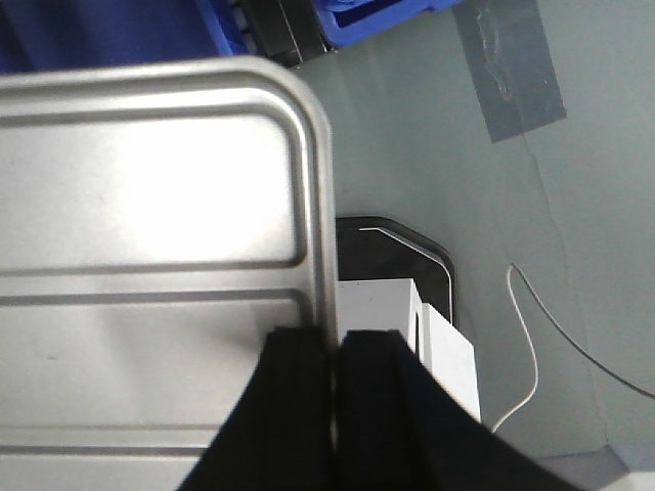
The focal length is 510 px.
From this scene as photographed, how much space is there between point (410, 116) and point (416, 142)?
0.050 m

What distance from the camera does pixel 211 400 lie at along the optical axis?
0.420 feet

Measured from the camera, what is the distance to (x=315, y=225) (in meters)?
0.110

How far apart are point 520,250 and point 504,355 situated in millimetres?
253

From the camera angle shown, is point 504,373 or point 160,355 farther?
point 504,373

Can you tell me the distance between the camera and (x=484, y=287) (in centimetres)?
103.3

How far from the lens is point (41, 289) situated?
122mm

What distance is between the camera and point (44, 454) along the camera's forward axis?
0.145 m

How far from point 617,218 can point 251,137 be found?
1030 millimetres

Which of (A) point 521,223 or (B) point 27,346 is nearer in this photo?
(B) point 27,346

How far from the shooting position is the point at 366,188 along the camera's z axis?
3.240 ft

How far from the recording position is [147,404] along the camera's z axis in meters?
0.131

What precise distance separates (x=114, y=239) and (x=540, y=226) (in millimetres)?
942

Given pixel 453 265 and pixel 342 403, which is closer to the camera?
pixel 342 403

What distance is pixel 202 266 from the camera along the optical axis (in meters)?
0.115

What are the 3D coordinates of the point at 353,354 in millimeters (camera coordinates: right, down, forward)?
(6, 26, 105)

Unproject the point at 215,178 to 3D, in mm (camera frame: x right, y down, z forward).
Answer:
(-24, -11, 109)

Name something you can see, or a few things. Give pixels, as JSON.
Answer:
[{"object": "white block", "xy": [389, 307]}, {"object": "white cable", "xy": [535, 363]}]
